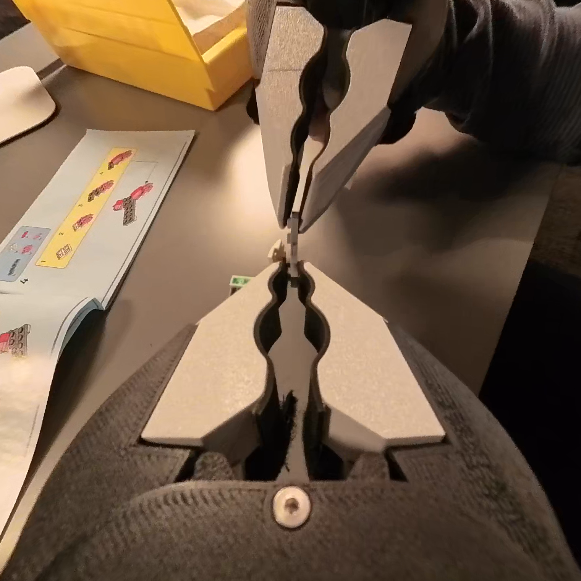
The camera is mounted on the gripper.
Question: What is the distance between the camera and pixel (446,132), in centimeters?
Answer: 26.9 cm

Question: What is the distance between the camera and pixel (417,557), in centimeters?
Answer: 4.4 cm

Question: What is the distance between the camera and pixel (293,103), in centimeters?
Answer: 13.7 cm

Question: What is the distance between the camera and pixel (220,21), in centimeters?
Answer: 29.3 cm

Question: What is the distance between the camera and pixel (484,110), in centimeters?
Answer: 22.2 cm

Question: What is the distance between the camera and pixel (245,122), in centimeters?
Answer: 31.2 cm

